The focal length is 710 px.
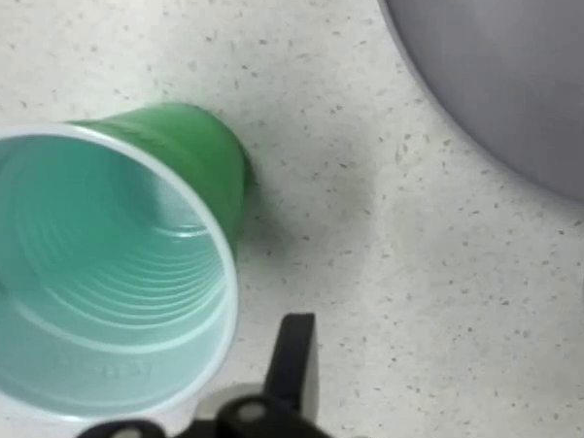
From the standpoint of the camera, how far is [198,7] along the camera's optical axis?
0.284m

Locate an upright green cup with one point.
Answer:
(208, 154)

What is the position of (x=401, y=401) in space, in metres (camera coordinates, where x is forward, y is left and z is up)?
(0.332, -0.052, -0.087)

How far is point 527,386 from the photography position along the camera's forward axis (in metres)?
0.322

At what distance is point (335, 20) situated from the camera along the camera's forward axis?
28.0 centimetres

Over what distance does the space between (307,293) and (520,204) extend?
101 mm

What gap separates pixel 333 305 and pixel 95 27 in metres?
0.149

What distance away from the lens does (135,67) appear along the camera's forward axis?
0.295 m

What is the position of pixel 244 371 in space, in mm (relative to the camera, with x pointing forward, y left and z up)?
(337, 22, -72)

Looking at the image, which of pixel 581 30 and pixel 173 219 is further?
pixel 173 219

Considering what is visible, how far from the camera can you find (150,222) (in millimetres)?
311

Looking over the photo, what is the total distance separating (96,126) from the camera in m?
0.196

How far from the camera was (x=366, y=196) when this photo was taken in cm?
30.1

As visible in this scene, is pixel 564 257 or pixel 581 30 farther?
pixel 564 257

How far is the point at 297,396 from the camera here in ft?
0.411

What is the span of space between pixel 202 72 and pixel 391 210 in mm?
94

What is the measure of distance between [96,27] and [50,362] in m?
0.136

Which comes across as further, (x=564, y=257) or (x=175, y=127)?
(x=564, y=257)
